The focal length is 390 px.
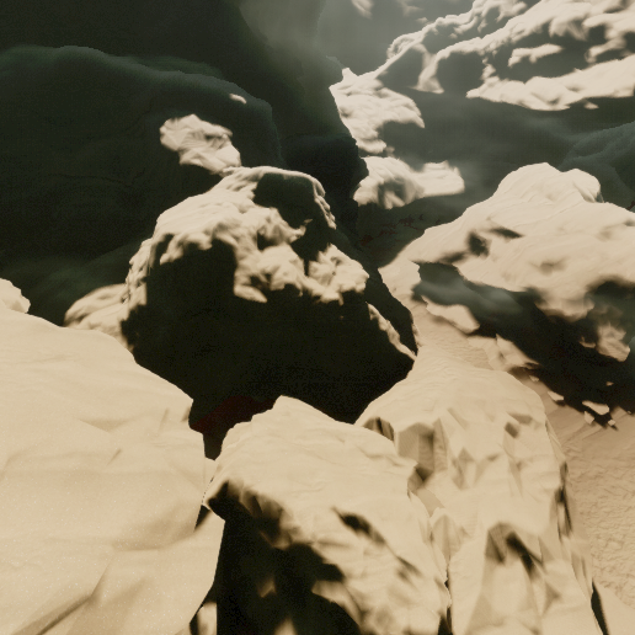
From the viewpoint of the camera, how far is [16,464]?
6435mm

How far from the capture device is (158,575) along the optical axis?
20.1 ft

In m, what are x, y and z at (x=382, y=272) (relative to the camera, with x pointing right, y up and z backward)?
(5.72, 3.95, -34.93)

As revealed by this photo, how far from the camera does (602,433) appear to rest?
18.7 meters

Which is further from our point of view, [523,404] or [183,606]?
[523,404]

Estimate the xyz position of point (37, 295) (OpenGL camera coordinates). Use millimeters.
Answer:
(-10961, 834, -15405)

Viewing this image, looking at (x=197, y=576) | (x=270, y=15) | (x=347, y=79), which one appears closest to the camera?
(x=197, y=576)

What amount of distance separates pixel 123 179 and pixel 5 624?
18801 millimetres

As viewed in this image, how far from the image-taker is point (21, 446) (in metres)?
6.63

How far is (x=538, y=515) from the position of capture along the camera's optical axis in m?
11.5

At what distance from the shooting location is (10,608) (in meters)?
5.03

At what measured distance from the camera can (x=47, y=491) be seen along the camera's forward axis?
631 cm

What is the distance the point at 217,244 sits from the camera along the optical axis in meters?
12.4

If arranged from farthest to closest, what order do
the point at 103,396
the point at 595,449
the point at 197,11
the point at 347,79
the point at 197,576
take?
1. the point at 347,79
2. the point at 197,11
3. the point at 595,449
4. the point at 103,396
5. the point at 197,576

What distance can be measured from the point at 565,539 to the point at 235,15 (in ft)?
117

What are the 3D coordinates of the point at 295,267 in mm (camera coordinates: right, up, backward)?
(-776, 1794, -14271)

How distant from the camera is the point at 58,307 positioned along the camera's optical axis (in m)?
14.5

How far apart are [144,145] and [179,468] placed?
1780cm

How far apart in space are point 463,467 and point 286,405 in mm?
5522

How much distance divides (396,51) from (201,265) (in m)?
71.3

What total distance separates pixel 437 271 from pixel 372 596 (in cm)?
2388

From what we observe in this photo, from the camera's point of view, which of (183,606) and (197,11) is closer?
(183,606)

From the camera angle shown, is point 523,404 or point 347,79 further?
point 347,79
